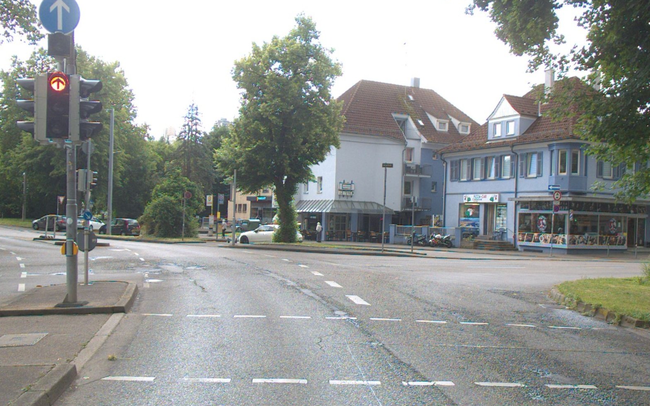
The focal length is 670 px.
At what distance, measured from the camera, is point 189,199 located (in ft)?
146

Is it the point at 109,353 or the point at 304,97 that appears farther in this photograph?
the point at 304,97

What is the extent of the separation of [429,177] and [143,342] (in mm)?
52937

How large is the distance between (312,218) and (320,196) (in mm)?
6172

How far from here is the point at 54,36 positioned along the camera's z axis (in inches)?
376

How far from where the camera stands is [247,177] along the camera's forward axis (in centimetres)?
3915

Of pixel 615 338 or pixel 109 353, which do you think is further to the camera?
pixel 615 338

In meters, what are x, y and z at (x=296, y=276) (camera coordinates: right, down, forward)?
(-0.73, 1.83, 17.53)

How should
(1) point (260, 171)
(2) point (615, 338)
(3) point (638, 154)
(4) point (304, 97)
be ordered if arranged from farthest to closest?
(1) point (260, 171) → (4) point (304, 97) → (3) point (638, 154) → (2) point (615, 338)

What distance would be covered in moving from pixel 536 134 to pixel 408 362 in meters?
42.2

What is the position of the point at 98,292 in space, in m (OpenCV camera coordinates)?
(-4.09, 1.54, 12.15)

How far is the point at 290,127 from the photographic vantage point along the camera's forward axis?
35899mm

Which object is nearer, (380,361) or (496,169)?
(380,361)

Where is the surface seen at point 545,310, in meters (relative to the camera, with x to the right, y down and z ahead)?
(4.13, 1.92, 12.48)

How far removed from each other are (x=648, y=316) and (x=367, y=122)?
1945 inches

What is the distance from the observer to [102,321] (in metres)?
9.42

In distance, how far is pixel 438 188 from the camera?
61.6 m

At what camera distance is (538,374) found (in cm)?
674

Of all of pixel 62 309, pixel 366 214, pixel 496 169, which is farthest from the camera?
pixel 366 214

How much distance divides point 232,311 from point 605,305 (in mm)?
6646

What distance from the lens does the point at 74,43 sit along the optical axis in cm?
1044

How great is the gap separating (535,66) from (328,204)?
3920 centimetres

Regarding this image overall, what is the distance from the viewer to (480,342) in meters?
8.62
